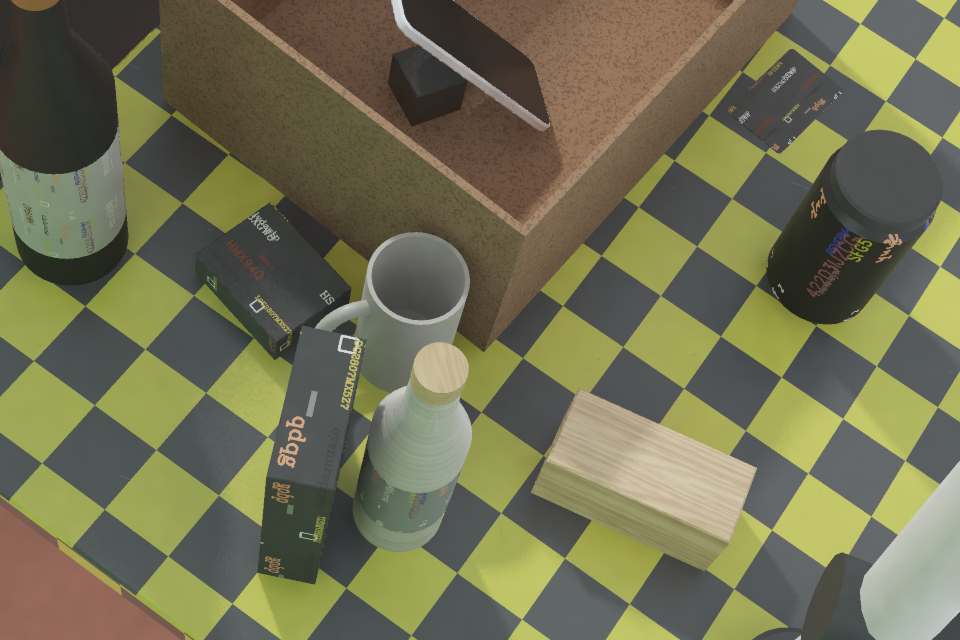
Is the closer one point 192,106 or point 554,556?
point 554,556

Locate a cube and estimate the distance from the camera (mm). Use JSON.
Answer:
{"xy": [424, 85], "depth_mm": 1206}

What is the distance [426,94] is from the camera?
120.3 centimetres

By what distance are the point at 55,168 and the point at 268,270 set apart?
0.601ft

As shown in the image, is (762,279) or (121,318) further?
(762,279)

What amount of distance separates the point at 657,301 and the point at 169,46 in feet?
1.268

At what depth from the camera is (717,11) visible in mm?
1324

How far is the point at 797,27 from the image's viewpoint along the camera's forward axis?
1.333 metres

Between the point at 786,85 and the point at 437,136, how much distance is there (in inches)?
11.12

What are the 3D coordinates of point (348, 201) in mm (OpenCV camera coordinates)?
(-89, -80, 1140)

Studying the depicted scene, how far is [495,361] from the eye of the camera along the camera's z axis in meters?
1.168

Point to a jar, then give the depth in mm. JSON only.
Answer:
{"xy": [854, 226], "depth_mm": 1100}

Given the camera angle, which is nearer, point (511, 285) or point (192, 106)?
point (511, 285)

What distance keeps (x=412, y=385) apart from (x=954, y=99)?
0.618 m

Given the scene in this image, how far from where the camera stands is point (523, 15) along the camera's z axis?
1.295m

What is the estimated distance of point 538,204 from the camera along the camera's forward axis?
4.016ft

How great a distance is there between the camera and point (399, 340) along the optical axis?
1071mm

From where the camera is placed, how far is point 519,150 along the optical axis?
4.074 feet

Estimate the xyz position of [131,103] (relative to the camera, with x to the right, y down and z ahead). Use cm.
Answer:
(-25.2, -15.7, 121.4)
